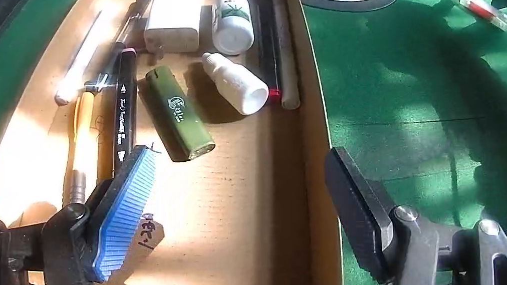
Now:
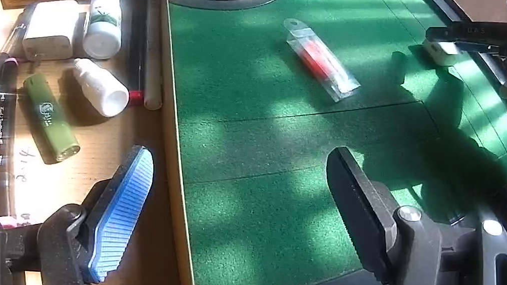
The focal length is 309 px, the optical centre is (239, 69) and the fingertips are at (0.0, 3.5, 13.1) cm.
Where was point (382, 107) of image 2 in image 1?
[492, 118]
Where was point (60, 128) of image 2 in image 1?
[193, 125]
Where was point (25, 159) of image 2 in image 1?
[150, 155]
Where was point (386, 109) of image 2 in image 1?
[495, 120]
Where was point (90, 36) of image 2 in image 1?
[222, 30]
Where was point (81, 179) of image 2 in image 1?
[215, 178]
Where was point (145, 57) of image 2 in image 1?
[278, 55]
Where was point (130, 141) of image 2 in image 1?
[266, 141]
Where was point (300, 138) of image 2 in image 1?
[426, 145]
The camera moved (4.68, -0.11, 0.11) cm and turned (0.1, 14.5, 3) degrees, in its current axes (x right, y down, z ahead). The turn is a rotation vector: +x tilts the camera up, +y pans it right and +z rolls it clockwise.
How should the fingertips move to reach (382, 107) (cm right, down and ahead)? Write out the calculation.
Same point in image 1: (492, 118)
Lens distortion: too large to triangulate
Depth by eye ≈ 28.0 cm
Right of the camera ≈ 14.1 cm
Down from the camera ≈ 3.8 cm
Offset = (right, down, depth) − fingertips = (14.1, 3.8, 28.0) − (0.0, 3.5, 13.1) = (14.1, 0.3, 14.9) cm
Between the fingers? no
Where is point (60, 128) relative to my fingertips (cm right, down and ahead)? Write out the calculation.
Same point in image 1: (193, 125)
Lens distortion: too large to triangulate
Depth by eye ≈ 18.5 cm
Right of the camera ≈ -12.4 cm
Down from the camera ≈ 4.1 cm
Offset = (right, down, depth) − fingertips = (-12.4, 4.1, 18.5) − (0.0, 3.5, 13.1) = (-12.4, 0.6, 5.4) cm
Between the fingers? no
